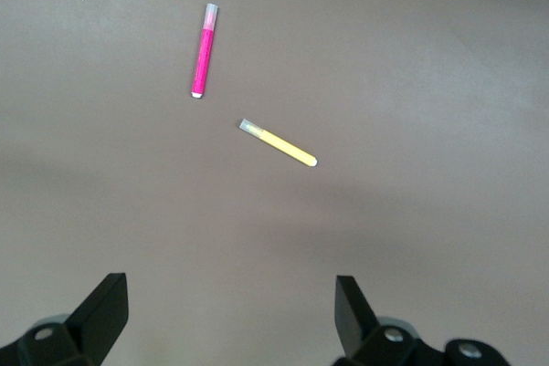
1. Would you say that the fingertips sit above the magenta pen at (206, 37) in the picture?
Nope.
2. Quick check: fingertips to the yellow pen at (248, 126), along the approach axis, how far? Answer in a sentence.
In the pointing direction, the distance still to close between the jaws and the yellow pen at (248, 126) is 0.387 meters.
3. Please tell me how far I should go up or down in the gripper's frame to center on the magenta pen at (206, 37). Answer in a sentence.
In the tool frame, the vertical correction needed to align with the magenta pen at (206, 37) is 0.188 meters up.
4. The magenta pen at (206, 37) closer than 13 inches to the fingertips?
nope
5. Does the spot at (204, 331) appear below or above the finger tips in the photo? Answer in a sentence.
The spot at (204, 331) appears below the finger tips in the photo.
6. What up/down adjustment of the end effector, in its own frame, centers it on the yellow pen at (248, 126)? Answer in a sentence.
The gripper's vertical error to the yellow pen at (248, 126), expressed in its own frame, is 0.060 meters up.
